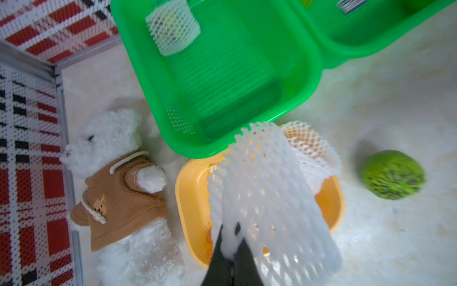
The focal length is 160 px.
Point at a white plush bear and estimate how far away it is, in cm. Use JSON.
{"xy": [121, 207], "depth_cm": 24.7}
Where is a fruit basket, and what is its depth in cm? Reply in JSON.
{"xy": [246, 73], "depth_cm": 34.8}
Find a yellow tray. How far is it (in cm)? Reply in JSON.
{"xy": [192, 195], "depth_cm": 30.6}
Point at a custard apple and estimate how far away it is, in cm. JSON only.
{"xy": [392, 175], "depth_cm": 23.2}
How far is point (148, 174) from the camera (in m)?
0.236
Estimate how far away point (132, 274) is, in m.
0.232
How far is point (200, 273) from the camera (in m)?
0.300
